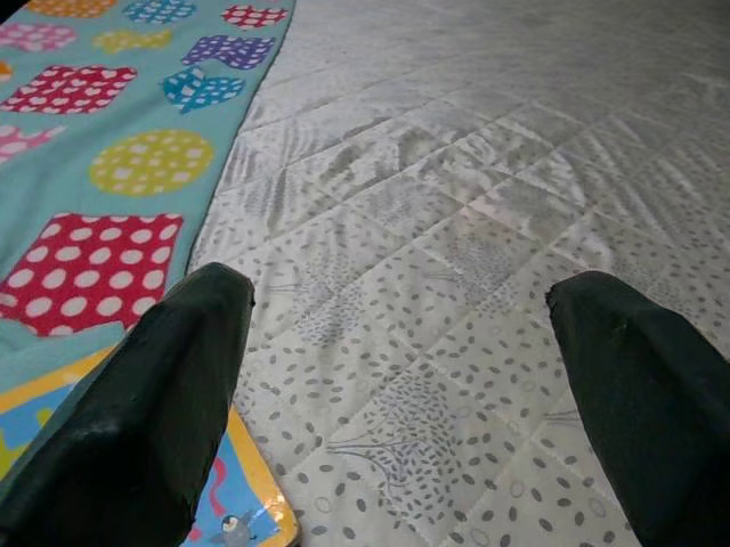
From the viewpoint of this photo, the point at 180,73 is 0.719 m away.
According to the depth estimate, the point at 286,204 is 0.516 m from the camera.
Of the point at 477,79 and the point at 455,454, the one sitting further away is the point at 477,79.
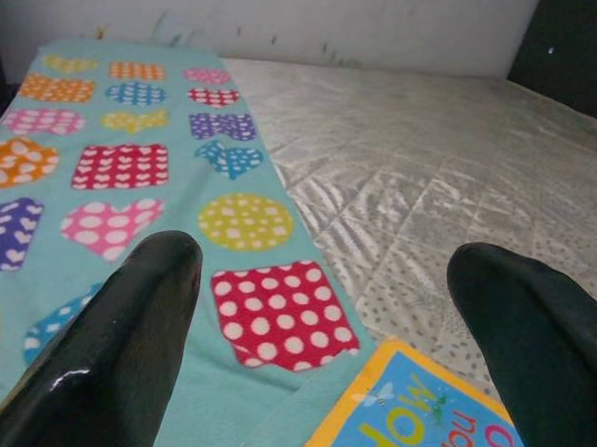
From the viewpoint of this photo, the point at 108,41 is 1.232 m away.
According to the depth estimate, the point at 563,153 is 1.079 m from the camera.
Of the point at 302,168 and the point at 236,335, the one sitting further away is the point at 302,168.
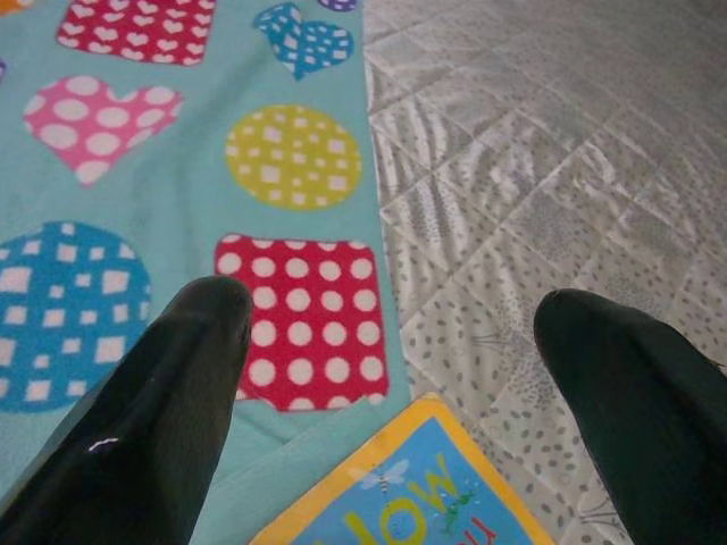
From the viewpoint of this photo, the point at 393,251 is 0.446 m away.
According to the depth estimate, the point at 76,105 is 0.421 m from the camera.
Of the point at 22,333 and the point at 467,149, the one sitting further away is the point at 467,149.
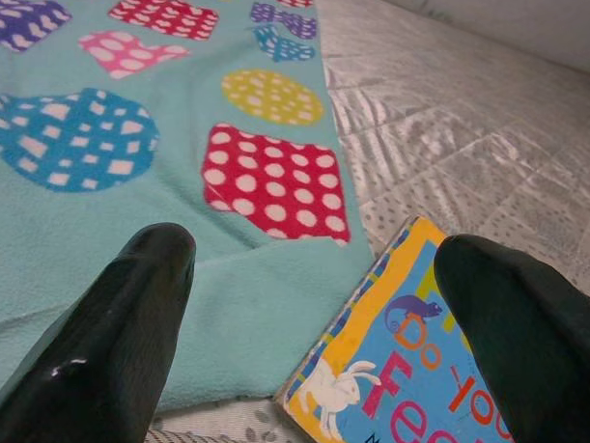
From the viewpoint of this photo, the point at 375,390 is 0.243 m away.
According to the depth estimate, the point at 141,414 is 0.071 m from the camera.
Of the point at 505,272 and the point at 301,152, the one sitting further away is the point at 301,152.
